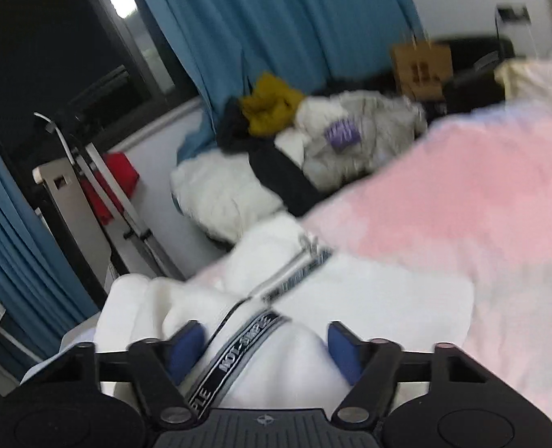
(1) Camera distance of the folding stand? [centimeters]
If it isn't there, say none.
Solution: 69.8 centimeters.
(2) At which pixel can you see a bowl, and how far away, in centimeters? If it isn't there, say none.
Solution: none
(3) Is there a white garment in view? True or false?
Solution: True.
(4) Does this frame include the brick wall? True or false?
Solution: False.
